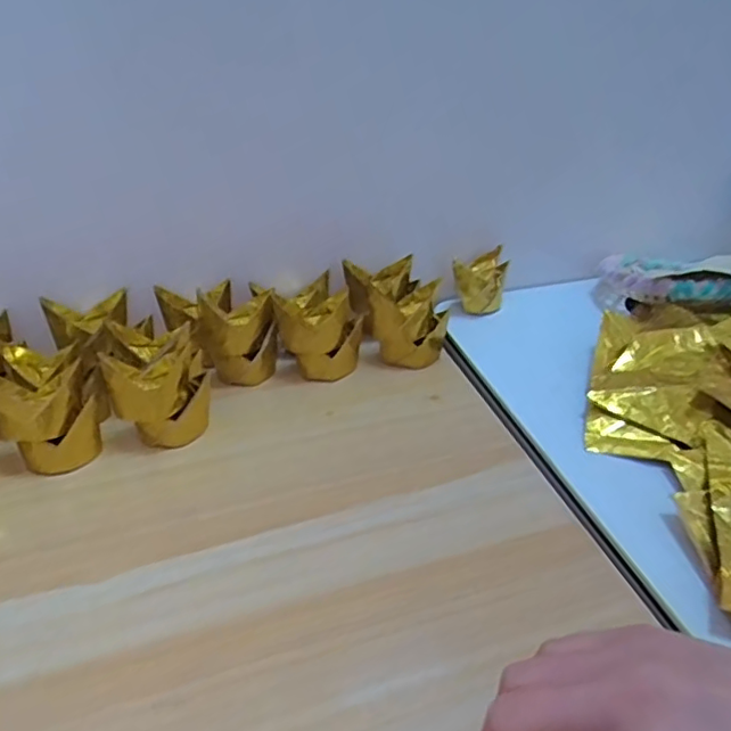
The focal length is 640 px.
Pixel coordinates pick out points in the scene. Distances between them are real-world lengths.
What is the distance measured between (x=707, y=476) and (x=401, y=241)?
69.6 centimetres

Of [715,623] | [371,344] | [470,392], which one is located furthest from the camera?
[371,344]

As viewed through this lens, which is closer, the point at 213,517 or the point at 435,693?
the point at 435,693

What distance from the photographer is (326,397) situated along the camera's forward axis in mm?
482

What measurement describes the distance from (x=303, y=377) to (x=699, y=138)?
0.479m

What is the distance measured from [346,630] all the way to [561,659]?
5.06 inches

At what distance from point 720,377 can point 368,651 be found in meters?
0.299

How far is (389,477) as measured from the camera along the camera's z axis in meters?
0.418

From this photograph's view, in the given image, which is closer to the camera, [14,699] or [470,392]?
[14,699]

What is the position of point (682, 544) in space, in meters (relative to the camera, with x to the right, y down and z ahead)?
(0.178, 0.101, 0.362)

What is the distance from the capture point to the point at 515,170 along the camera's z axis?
2.864 ft

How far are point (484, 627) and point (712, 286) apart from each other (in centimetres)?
33.8

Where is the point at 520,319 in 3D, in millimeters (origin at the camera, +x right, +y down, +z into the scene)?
(162, -48, 673)

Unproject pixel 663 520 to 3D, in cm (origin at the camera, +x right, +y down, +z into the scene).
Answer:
(17.5, 9.1, 37.9)

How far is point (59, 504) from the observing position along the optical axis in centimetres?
39.4

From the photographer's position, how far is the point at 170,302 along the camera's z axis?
0.486 meters

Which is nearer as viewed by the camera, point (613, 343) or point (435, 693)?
point (435, 693)

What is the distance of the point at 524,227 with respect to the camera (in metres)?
0.904

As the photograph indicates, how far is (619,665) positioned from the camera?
21.3 cm

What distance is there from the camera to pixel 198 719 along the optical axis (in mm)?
295

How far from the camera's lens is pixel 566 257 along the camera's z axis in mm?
883

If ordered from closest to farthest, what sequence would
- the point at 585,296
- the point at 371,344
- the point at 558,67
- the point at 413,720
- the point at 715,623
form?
the point at 413,720
the point at 715,623
the point at 371,344
the point at 585,296
the point at 558,67

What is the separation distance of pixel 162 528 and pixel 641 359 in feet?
1.163
